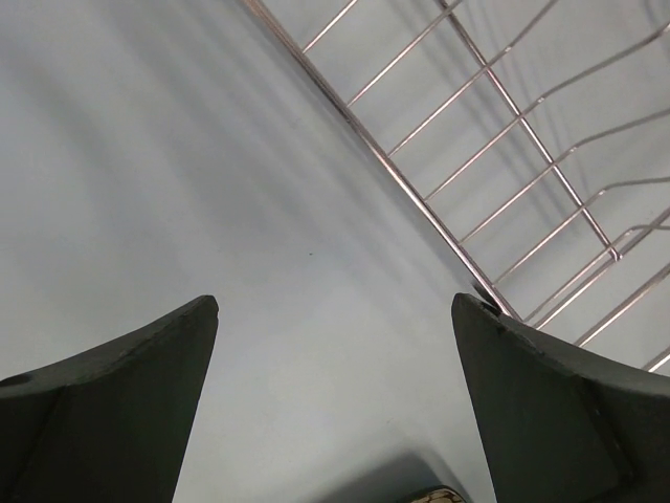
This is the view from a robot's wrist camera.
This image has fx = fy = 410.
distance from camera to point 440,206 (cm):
22.6
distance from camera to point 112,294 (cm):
21.3
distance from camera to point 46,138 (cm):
18.9
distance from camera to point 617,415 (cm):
6.1
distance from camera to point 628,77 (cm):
22.3
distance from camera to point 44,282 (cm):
20.6
